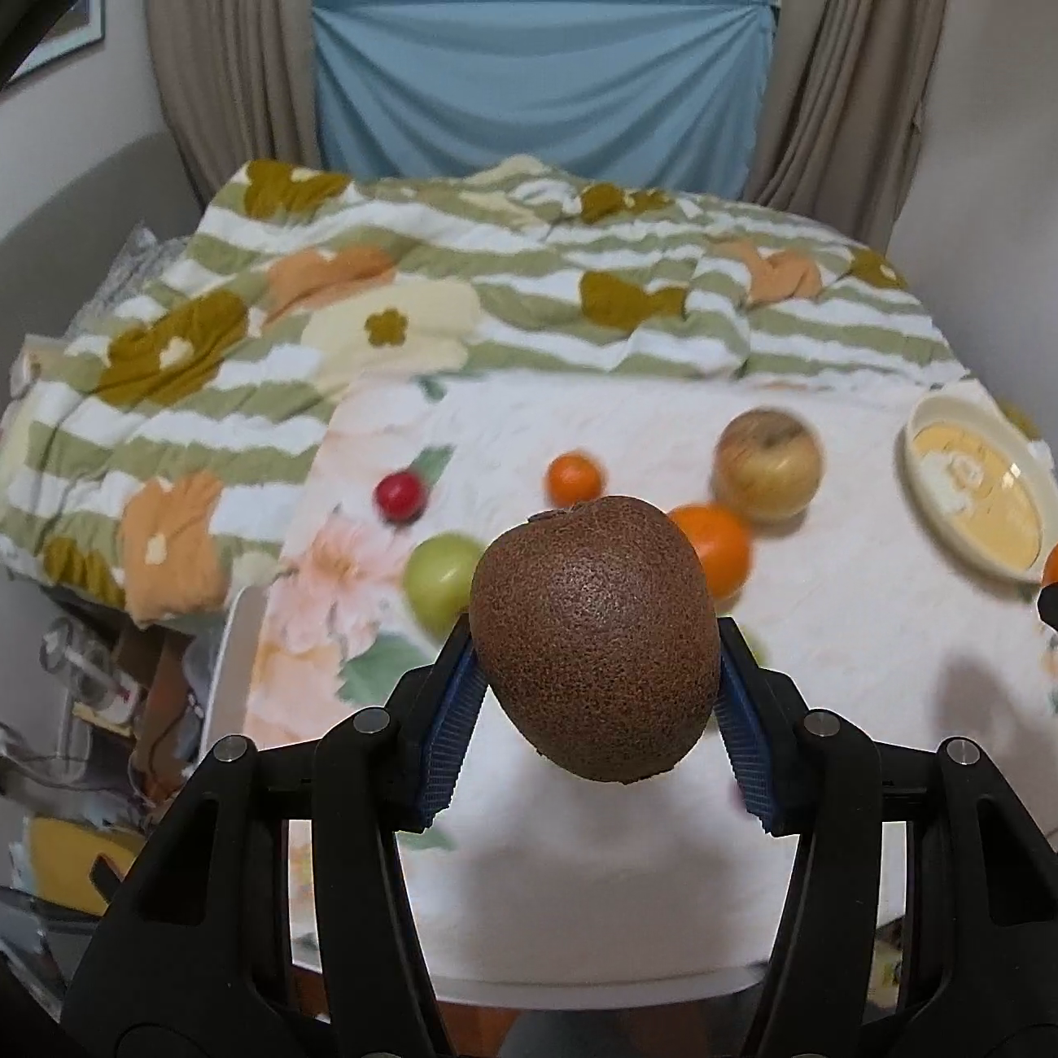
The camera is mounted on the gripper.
Which way should the camera pan to bring the plate near (979, 487) to the centre of the view, left or right?
right
Sweeping sideways from the photo's centre, which direction gets you to the plate near (979, 487) before you hit the edge, right or left?
right
